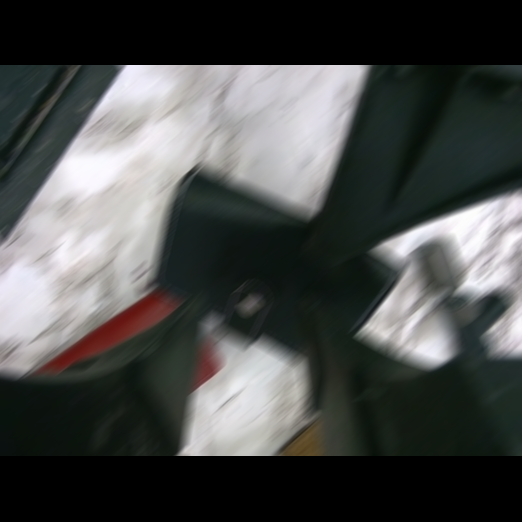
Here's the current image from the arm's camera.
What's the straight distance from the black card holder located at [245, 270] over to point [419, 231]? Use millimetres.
The distance is about 207 mm.
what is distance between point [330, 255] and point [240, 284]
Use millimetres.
It's about 45 mm.
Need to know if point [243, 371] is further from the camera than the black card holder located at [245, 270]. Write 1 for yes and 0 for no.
1
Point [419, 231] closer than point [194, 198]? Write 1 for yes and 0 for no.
0
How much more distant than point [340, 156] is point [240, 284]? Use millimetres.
Depth difference is 37 mm.
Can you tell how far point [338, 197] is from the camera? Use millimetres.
Close to 118 mm.
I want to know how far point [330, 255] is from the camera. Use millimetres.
132 mm from the camera.
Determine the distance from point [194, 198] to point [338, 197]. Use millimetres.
63 mm
